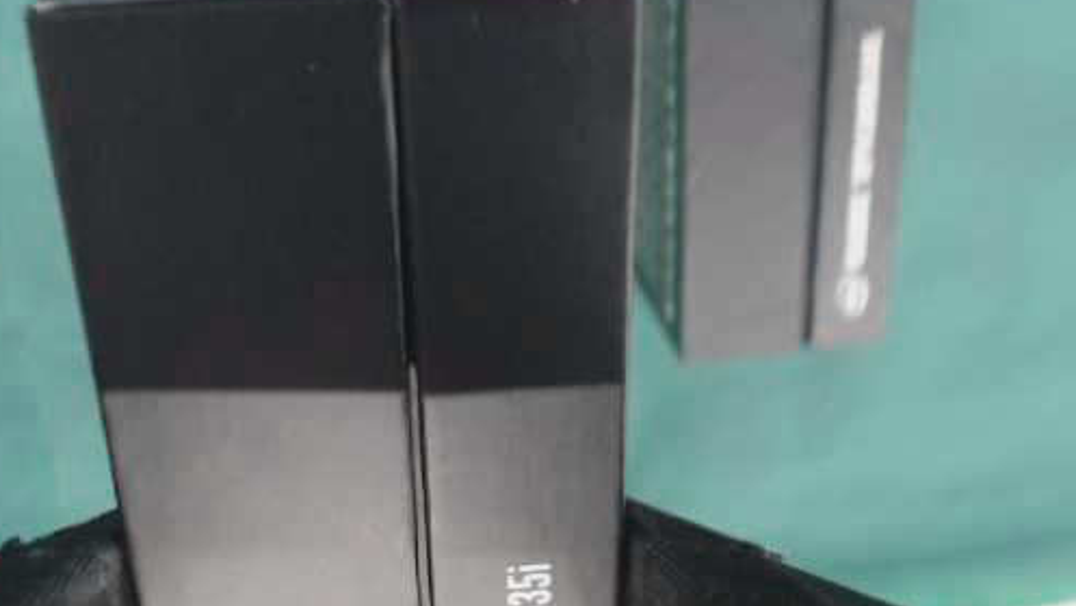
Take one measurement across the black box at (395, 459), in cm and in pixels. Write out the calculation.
Real size ~ 5.2 cm
Endpoints: (113, 459), (624, 459)
Size in pixels = 624 - 113 = 511 px
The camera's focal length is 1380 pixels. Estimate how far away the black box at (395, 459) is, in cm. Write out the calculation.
Depth = focal length * real size / size in pixels = 1380 * 5.2 / 511 = 14.0 cm
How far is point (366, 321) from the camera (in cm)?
13.4
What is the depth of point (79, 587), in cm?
13.6
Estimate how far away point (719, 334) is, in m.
0.364
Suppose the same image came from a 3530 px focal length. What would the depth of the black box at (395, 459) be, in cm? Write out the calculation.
Depth = focal length * real size / size in pixels = 3530 * 5.2 / 511 = 35.9 cm
